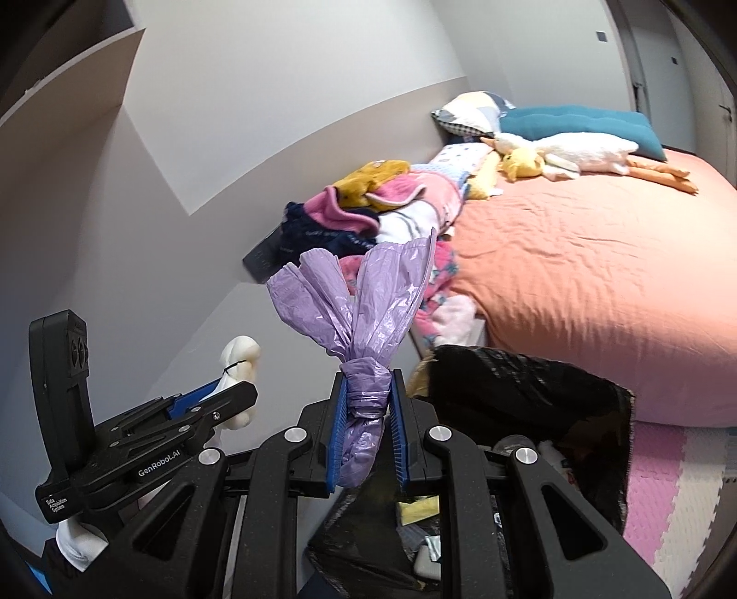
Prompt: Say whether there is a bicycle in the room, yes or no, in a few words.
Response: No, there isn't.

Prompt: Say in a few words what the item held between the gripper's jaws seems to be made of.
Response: Thin plastic film

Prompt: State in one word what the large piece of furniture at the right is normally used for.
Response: Sleeping

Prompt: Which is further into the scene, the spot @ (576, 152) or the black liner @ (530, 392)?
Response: spot @ (576, 152)

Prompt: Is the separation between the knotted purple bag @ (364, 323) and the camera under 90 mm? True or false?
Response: False.

